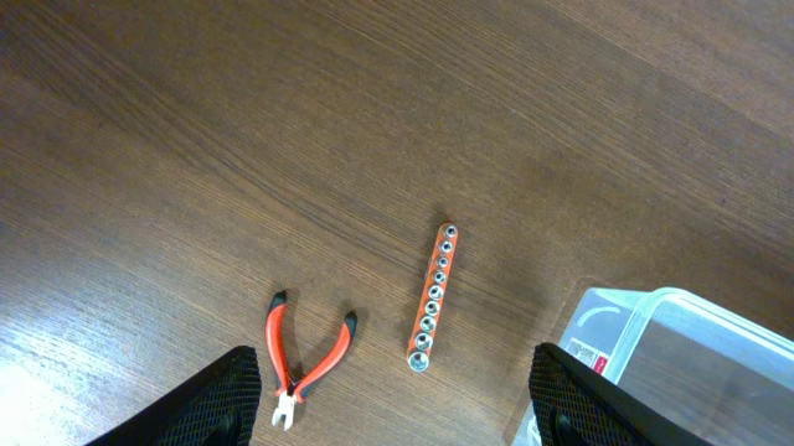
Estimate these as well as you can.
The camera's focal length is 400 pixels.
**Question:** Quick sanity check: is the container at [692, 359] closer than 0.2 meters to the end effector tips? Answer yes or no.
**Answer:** no

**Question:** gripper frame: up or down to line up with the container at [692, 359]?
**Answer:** It's down.

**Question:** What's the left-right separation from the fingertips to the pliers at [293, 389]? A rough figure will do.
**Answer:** Maybe 0.08 meters to the left.

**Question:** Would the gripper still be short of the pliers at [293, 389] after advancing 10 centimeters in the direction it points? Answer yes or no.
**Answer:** yes

